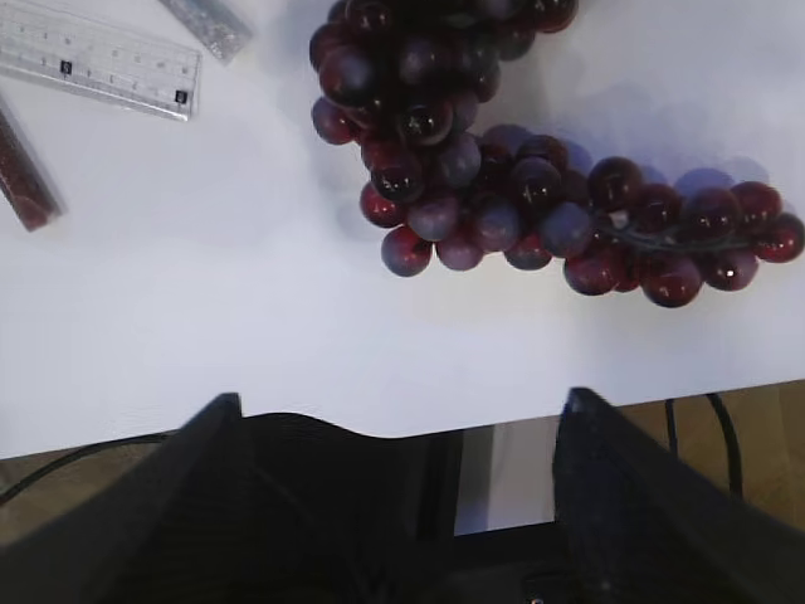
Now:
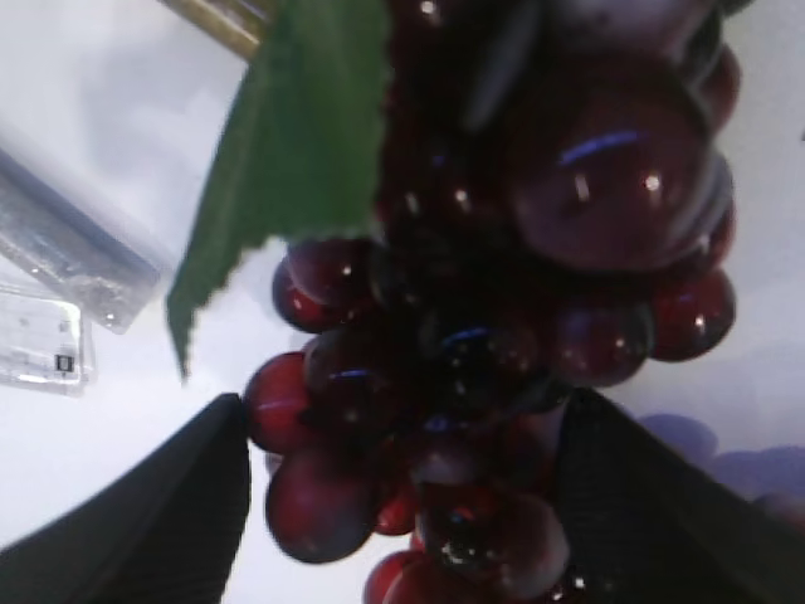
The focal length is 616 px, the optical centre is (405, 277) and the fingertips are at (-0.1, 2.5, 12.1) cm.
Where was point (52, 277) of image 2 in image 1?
[193, 22]
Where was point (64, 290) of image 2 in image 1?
[198, 32]
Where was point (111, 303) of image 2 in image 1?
[223, 42]
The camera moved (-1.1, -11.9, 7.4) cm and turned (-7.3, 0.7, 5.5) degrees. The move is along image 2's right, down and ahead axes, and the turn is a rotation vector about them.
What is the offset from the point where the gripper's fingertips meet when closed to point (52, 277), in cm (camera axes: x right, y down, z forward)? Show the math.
In image 1: (193, 22)
Lens distortion: small
With the camera's turn undone = (193, 22) rotated by (7.3, -0.7, -5.5) degrees = (142, -53)
Parallax in y = -53 - 277 = -330 px
Pixels from centre = -53 - 277 = -330 px
Depth = (focal length * move down - pixels from centre * move ahead) / parallax = (616 * (-11.9) - (-330) * 7.4) / (-330) = (-7330.4 - (-2442)) / (-330) = -4888.4 / (-330) = 14.8 cm
Right of the camera = (x - centre x) * depth / focal length = (52 - 405) * 14.8 / 616 = -8.5 cm
Down from the camera = (y - centre y) * depth / focal length = (277 - 277) * 14.8 / 616 = 0.0 cm
Offset = (right, down, depth) - fingertips = (-8.5, 0.0, 14.8) - (-0.1, 2.5, 12.1) = (-8.4, -2.5, 2.7) cm
Between the fingers? no
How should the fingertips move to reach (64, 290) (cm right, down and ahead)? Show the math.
In image 1: (198, 32)
Lens distortion: small
With the camera's turn undone = (198, 32) rotated by (7.3, -0.7, -5.5) degrees = (149, -42)
Parallax in y = -42 - 290 = -332 px
Pixels from centre = -42 - 277 = -319 px
Depth = (focal length * move down - pixels from centre * move ahead) / parallax = (616 * (-11.9) - (-319) * 7.4) / (-332) = (-7330.4 - (-2360.6)) / (-332) = -4969.8 / (-332) = 15.0 cm
Right of the camera = (x - centre x) * depth / focal length = (64 - 405) * 15.0 / 616 = -8.3 cm
Down from the camera = (y - centre y) * depth / focal length = (290 - 277) * 15.0 / 616 = 0.3 cm
Offset = (right, down, depth) - fingertips = (-8.3, 0.3, 15.0) - (-0.1, 2.5, 12.1) = (-8.2, -2.2, 2.9) cm
Between the fingers? no
